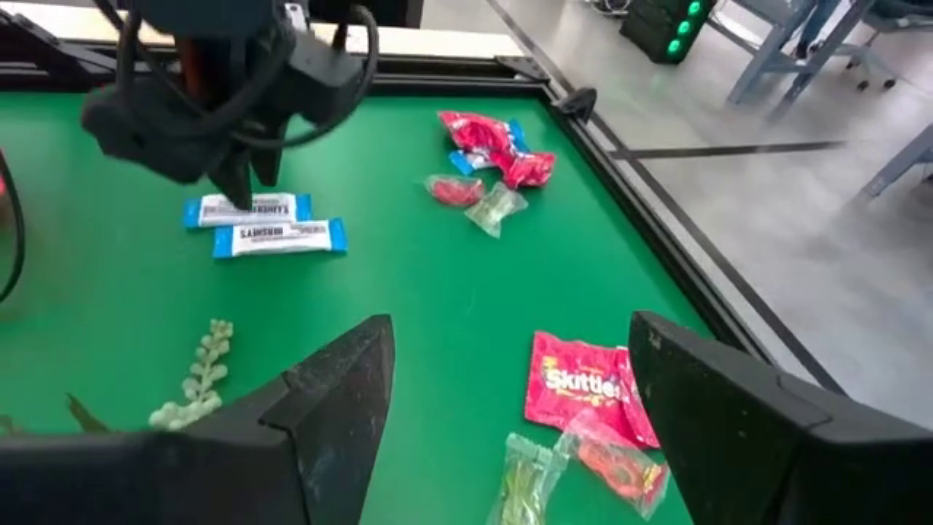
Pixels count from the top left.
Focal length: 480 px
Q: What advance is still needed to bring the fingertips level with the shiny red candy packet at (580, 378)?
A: 7.6in forward.
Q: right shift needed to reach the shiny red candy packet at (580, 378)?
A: yes
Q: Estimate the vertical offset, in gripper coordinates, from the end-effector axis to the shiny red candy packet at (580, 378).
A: 5.7in down.
